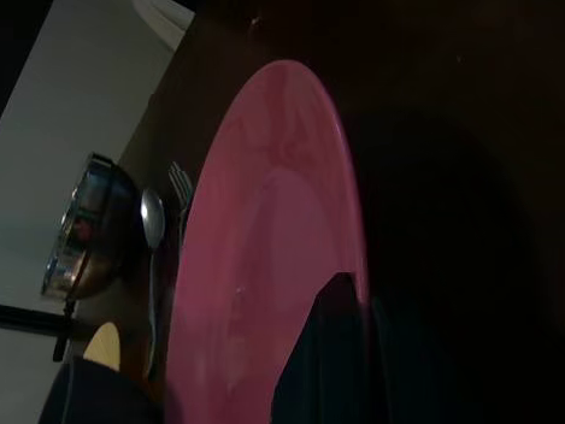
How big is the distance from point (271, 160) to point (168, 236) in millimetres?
250

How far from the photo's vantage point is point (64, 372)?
0.27 metres

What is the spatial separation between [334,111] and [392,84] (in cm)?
8.4

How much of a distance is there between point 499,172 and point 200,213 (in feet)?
0.52

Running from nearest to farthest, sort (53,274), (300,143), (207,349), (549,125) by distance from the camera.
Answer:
1. (549,125)
2. (300,143)
3. (207,349)
4. (53,274)

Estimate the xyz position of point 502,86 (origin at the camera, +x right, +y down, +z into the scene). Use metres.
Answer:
(0.064, -0.037, 0.139)

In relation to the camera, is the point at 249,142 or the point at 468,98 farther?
the point at 249,142

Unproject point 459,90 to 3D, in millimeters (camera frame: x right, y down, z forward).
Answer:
(57, -39, 155)

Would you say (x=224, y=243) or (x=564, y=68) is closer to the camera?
(x=564, y=68)

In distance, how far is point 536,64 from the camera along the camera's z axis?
13.0cm

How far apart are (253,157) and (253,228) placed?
0.106ft

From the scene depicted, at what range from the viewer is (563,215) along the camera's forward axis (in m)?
0.11

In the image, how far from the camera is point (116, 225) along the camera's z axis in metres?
0.49

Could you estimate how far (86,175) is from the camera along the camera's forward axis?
0.49 meters

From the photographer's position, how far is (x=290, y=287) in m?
0.18

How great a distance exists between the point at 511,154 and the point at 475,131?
18mm

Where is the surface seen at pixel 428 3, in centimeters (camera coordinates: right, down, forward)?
(5.5, -7.9, 18.4)

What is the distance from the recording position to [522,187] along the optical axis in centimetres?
12.3

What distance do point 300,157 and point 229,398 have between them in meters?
0.11

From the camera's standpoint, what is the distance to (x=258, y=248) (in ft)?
0.70

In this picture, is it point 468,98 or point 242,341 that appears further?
point 242,341

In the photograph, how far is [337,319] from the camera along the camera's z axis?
0.08m

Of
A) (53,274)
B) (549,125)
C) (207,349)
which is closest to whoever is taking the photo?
(549,125)
